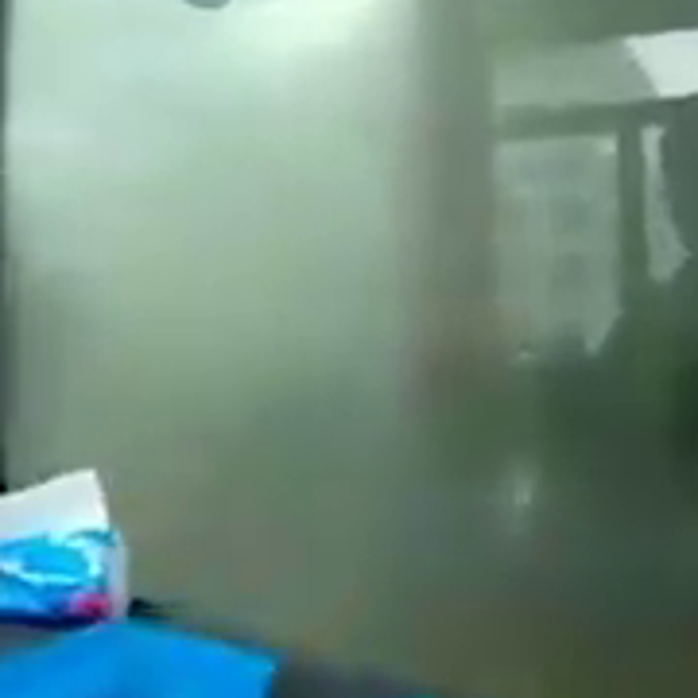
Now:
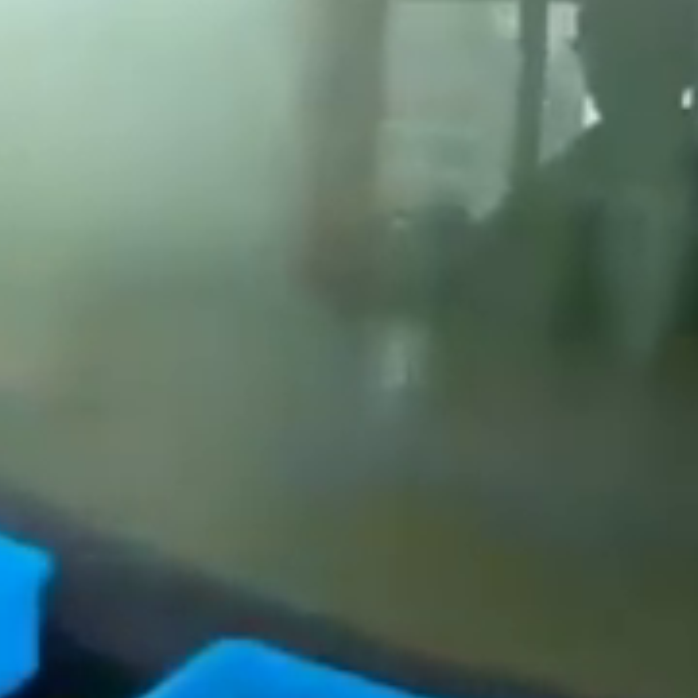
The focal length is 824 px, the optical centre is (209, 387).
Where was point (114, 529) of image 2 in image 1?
[306, 646]
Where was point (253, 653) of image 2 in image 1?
out of view
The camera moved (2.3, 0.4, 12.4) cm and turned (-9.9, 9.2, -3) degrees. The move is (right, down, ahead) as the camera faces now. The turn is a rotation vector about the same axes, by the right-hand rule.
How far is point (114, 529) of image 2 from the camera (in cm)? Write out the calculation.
Same point in image 1: (306, 646)
Lens distortion: too large to triangulate
Estimated depth ≈ 46.1 cm
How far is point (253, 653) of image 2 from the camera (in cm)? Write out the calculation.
Same point in image 1: out of view, so can't triangulate
Estimated depth ≈ 24.4 cm
